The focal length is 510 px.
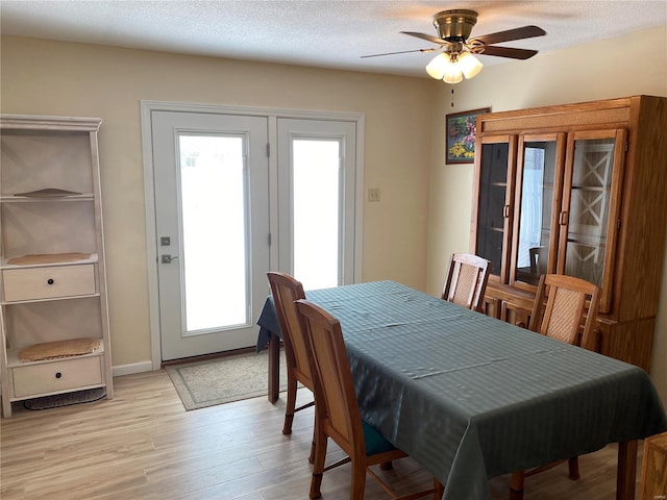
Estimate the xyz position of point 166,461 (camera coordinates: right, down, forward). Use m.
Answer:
(-0.87, 1.10, 2.65)

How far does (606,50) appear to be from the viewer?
316 centimetres

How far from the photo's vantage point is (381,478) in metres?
2.53

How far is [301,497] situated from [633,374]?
1519mm

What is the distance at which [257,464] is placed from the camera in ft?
8.64

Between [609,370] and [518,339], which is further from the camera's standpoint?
[518,339]

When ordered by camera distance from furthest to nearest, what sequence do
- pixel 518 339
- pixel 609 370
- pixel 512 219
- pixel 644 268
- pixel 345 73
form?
pixel 345 73, pixel 512 219, pixel 644 268, pixel 518 339, pixel 609 370

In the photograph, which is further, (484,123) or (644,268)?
(484,123)

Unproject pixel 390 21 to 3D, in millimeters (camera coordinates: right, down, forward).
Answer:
(313, -1259, 2801)

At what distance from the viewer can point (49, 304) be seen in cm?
343

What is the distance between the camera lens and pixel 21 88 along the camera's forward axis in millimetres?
3223

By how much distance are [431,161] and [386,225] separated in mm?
746

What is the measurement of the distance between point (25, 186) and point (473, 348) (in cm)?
292

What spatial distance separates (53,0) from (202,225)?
1.79m

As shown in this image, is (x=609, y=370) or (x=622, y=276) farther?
(x=622, y=276)

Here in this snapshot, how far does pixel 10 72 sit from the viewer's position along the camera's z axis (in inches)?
125

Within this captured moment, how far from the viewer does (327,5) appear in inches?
99.3

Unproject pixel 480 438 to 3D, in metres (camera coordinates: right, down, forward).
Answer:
(0.47, 0.60, 1.62)

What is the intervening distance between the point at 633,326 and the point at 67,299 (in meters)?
3.53

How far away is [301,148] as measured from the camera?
418cm

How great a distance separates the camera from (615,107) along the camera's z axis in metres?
2.72

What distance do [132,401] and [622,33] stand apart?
381cm

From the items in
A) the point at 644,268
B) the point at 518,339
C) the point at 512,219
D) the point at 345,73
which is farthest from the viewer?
the point at 345,73
